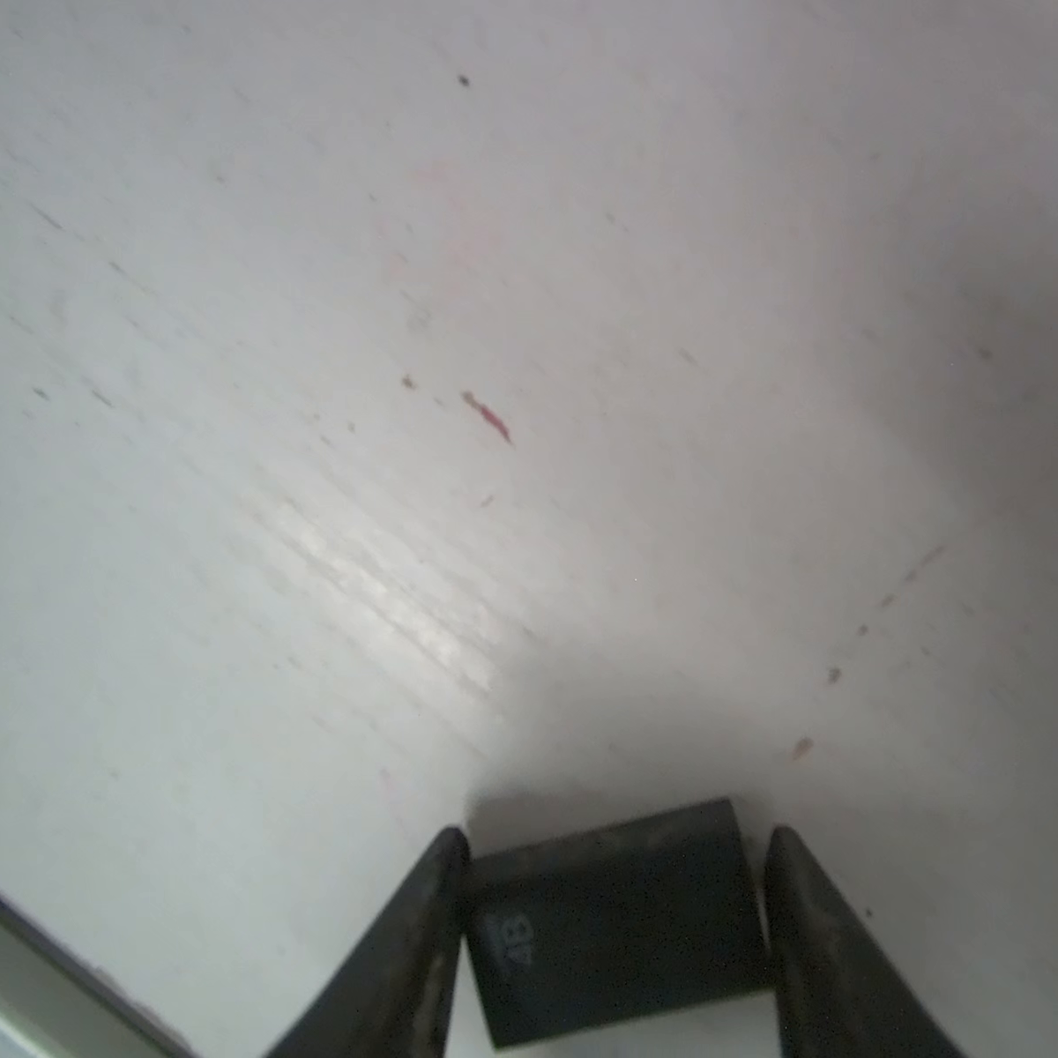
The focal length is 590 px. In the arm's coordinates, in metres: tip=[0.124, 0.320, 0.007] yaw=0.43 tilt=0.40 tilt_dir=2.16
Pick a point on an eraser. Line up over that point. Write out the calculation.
Eraser: pixel (616, 925)
Going straight down, the gripper lands at: (610, 864)
Offset right in the image ≈ 0.002 m
Offset up in the image ≈ -0.001 m
Image right, in the arm's axes = (cos(yaw), sin(yaw)) = (cos(0.43), sin(0.43)) = (0.909, 0.417)
Image up, in the arm's axes = (-sin(yaw), cos(yaw)) = (-0.417, 0.909)
Move = offset right × image right + offset up × image up = 0.002 × (0.909, 0.417) + (-0.001) × (-0.417, 0.909) = (0.002, 0.000) m
New position = tip + move = (0.124, 0.320) + (0.002, 0.000) = (0.126, 0.320) m
Length of the move = √(0.002² + 0.000²) = 0.002 m
Already lined up (within 0.02 m)? 0.002 < 0.02, so yes
